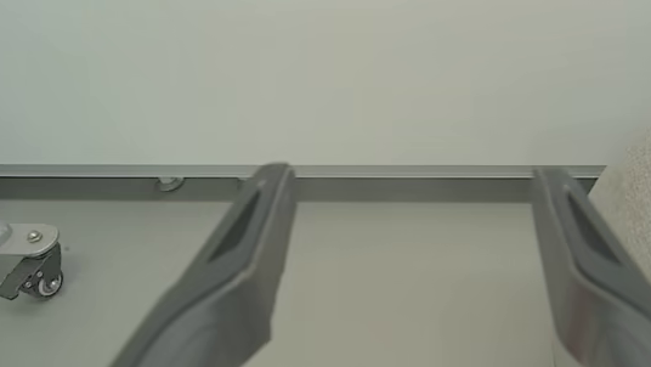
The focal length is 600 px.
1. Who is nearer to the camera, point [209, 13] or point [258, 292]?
point [258, 292]
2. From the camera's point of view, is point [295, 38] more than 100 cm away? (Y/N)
N
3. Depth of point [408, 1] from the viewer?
approx. 59.7 cm
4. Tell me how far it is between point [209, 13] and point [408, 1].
approx. 21.4 cm
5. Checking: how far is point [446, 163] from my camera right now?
approx. 72.6 cm
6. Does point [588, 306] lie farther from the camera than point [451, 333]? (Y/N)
N
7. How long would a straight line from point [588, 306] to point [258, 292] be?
approx. 4.7 cm
